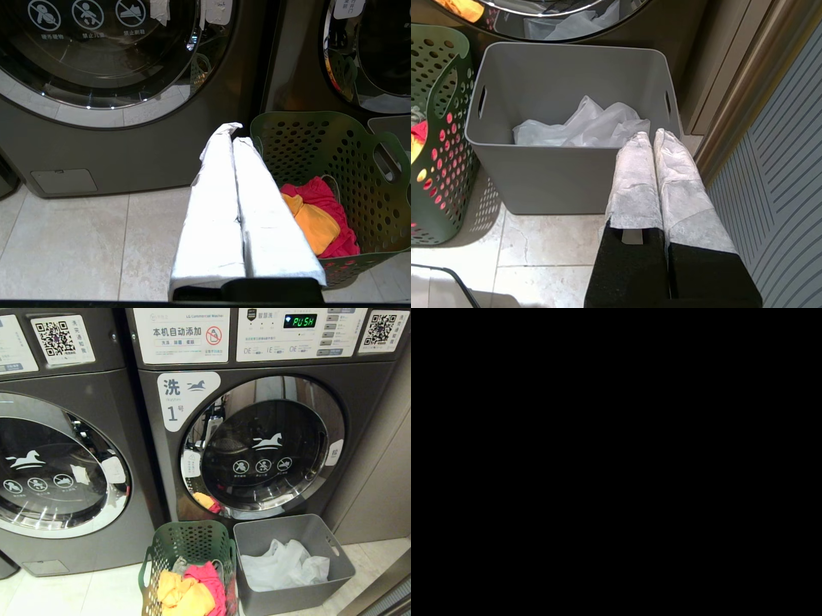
> How far does the grey bin at column 553, row 72 lie from the point of view of this shot?
A. 715 millimeters
B. 1100 millimeters
C. 1692 millimeters
D. 2604 millimeters
A
> Does the camera see point column 483, row 193 from a shorter distance than point column 547, row 286?
A. No
B. Yes
A
> Give the depth of point column 537, row 41 relative to the camera.
A. 1130 millimeters
B. 1924 millimeters
C. 390 millimeters
D. 664 millimeters
D
